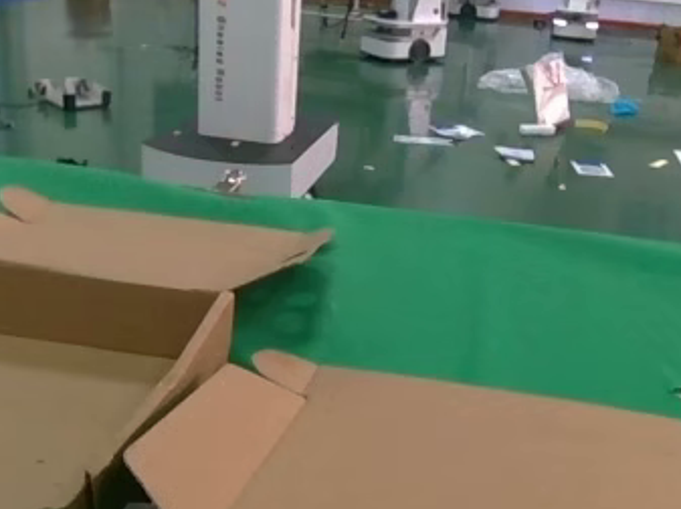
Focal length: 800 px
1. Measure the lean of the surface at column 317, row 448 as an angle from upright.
77 deg
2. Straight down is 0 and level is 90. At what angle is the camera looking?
66 deg
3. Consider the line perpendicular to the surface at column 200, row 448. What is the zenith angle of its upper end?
31 deg
